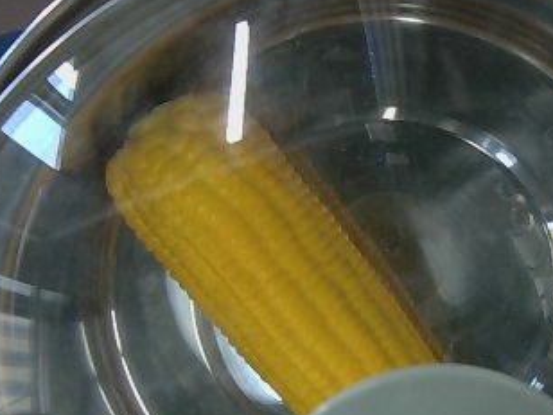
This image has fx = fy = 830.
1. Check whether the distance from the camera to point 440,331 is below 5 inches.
nope
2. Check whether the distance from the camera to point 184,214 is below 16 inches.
yep
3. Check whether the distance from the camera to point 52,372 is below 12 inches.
yep
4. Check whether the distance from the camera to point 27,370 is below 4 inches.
nope
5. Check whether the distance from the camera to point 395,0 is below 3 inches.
nope
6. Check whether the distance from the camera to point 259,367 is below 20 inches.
yep
